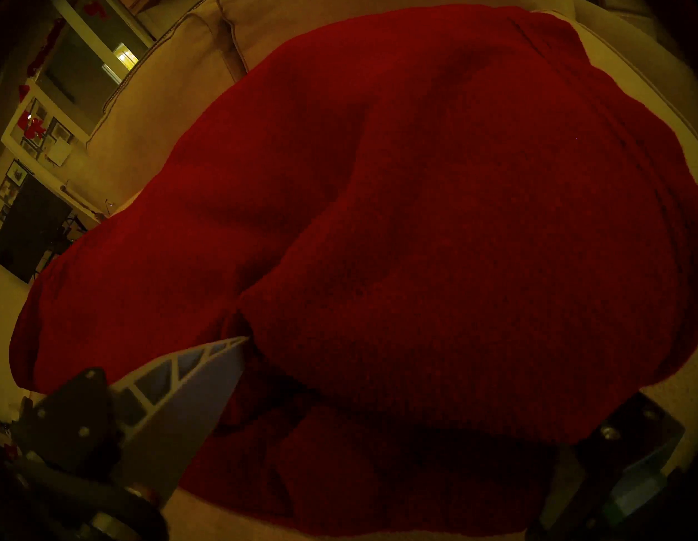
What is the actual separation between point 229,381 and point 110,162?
916mm

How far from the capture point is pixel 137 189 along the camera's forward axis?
26.19 inches

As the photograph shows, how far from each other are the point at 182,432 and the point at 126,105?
819mm

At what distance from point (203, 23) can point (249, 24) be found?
0.123 metres

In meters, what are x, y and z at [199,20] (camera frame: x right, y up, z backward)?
(-0.303, 0.509, -0.431)

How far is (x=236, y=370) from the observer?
9.2cm

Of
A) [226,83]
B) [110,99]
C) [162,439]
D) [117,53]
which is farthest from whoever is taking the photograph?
[117,53]

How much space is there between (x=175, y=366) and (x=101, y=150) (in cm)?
95.1

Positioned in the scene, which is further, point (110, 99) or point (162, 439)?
point (110, 99)

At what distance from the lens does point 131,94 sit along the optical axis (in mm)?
521

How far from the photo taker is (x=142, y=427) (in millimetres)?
53

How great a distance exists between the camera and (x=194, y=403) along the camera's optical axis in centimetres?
7.2

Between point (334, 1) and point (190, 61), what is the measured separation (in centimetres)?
32.4

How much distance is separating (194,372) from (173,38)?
2.352ft

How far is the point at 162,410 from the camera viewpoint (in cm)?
6.0

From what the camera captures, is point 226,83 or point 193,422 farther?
point 226,83

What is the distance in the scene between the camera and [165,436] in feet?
0.197

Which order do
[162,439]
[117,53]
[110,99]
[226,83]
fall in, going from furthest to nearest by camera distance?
[117,53]
[110,99]
[226,83]
[162,439]

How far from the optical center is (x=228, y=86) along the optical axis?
19.77 inches

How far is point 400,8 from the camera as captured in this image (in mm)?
338

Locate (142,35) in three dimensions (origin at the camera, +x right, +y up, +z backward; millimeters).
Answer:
(-1548, 1764, -1480)

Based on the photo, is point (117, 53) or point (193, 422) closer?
point (193, 422)

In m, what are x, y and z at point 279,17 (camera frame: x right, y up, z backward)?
(-0.120, 0.437, -0.391)
